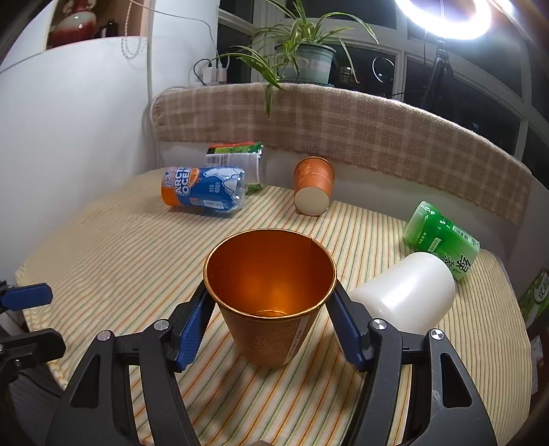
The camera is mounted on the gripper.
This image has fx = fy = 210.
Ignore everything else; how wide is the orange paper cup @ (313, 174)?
Around 2.2 in across.
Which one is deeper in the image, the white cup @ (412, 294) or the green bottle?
The green bottle is further.
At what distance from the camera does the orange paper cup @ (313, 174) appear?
It's 11.8 in away.
